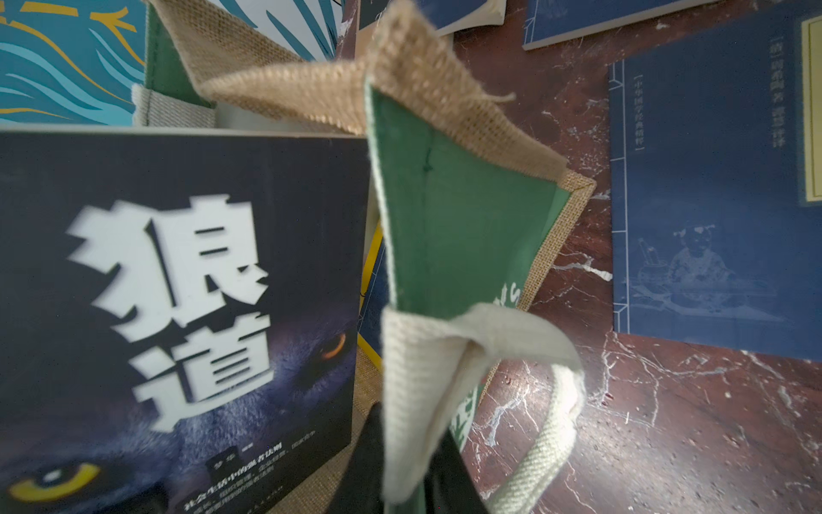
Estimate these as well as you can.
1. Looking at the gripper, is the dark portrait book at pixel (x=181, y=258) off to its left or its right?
left
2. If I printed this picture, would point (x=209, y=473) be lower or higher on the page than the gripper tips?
lower
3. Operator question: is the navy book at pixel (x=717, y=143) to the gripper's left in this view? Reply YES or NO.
NO
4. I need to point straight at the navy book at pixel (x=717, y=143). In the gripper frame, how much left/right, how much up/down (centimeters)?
right 19.3, up 6.5
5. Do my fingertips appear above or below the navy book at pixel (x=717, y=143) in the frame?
below
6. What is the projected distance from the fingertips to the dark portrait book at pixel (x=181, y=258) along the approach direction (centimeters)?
2.3
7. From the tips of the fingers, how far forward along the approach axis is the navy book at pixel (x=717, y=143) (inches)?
5.0
